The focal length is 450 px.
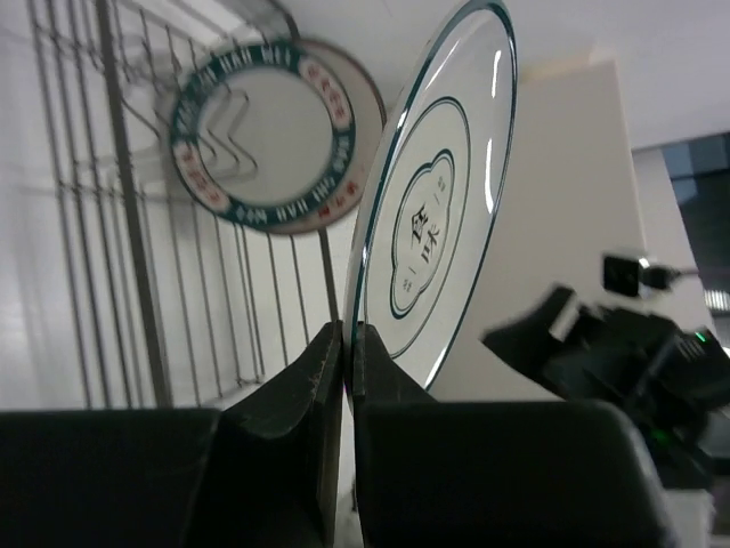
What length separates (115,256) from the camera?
1.183 feet

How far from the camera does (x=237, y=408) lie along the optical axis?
3.12 inches

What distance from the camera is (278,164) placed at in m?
0.44

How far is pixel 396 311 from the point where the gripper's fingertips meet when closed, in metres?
0.04

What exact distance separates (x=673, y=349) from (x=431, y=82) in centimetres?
32.8

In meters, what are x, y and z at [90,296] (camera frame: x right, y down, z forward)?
(-0.212, 0.017, 0.337)

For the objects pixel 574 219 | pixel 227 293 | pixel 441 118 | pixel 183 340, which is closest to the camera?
pixel 441 118

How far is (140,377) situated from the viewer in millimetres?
371

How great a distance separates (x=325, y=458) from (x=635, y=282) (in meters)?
0.42

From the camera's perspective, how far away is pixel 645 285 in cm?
40.9

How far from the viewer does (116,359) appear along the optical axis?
35.2 cm

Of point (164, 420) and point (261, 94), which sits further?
point (261, 94)

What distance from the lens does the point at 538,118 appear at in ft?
3.18

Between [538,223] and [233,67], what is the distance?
731 mm

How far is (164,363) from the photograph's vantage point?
0.40m

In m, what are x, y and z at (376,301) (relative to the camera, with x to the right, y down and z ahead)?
(0.003, 0.011, 0.171)

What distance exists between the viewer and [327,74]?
0.43m

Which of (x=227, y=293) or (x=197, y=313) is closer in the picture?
(x=197, y=313)

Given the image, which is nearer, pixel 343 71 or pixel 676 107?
pixel 343 71

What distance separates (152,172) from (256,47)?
15.6 centimetres

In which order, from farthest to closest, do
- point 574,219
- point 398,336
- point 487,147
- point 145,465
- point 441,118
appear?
1. point 574,219
2. point 487,147
3. point 398,336
4. point 441,118
5. point 145,465

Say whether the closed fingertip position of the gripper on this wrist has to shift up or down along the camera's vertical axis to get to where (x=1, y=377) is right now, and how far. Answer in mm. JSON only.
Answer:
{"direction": "down", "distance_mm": 46}

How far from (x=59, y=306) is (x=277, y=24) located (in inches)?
20.44

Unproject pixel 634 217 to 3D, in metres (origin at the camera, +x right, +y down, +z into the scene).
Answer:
(0.517, -0.111, 0.863)

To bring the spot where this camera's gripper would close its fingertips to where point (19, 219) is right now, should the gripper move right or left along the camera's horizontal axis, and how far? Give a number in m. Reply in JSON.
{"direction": "left", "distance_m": 0.228}

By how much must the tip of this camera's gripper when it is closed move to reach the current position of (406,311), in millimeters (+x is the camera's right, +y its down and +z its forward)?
(23, -2, 51)

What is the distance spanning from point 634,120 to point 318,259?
3.146 feet
